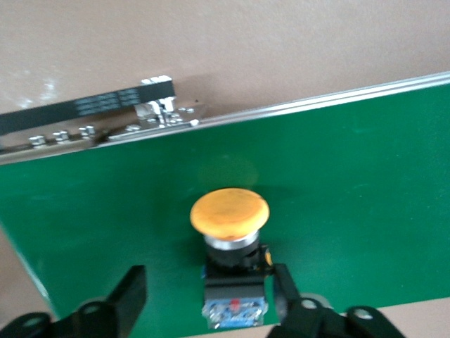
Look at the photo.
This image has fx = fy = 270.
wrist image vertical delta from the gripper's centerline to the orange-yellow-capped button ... 4.3 cm up
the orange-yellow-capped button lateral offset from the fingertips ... 1.1 cm right
